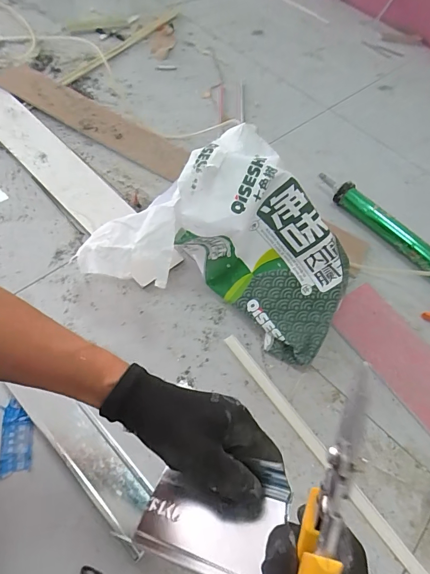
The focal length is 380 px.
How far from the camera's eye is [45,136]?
3.052ft

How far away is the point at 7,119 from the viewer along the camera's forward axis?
92.8cm

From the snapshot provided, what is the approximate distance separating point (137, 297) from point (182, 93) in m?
0.635

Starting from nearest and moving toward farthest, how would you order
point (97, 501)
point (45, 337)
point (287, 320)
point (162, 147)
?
point (45, 337), point (97, 501), point (287, 320), point (162, 147)

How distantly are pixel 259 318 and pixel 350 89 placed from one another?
751 millimetres

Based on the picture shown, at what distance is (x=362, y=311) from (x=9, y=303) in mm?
666

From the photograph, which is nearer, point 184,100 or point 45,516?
point 45,516

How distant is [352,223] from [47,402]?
2.405 ft

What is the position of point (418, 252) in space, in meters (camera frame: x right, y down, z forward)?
(0.443, -0.074, 0.823)

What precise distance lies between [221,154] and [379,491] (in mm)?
615

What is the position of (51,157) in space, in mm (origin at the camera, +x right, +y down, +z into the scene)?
(-388, -306, 897)

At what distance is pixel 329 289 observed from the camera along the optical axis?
2.280 ft

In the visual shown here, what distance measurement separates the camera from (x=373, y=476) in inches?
24.73

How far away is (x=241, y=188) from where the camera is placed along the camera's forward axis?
627mm

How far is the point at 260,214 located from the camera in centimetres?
67.6

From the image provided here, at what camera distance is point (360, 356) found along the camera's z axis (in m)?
0.727

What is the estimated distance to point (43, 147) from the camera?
0.904 metres

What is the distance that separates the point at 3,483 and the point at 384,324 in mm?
727

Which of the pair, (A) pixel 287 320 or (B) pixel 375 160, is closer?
(A) pixel 287 320

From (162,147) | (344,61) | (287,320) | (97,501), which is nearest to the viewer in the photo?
(97,501)

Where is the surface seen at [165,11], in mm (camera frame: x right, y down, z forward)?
(-140, -776, 1063)

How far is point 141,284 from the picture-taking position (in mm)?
766
